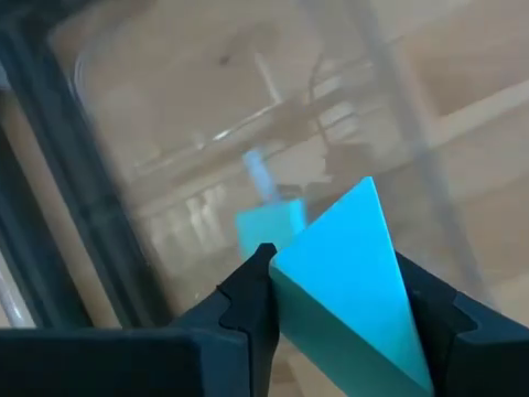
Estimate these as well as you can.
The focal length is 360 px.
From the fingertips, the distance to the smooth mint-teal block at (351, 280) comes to 3.4 cm.
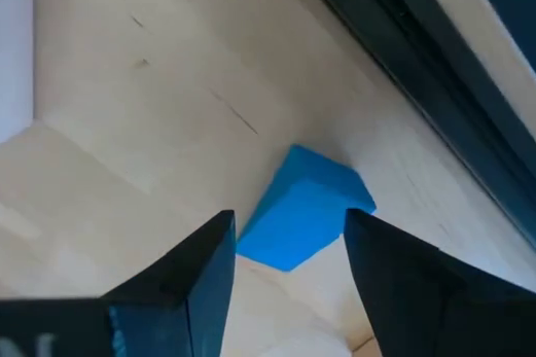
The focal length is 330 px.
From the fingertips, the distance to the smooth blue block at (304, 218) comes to 1.8 cm.
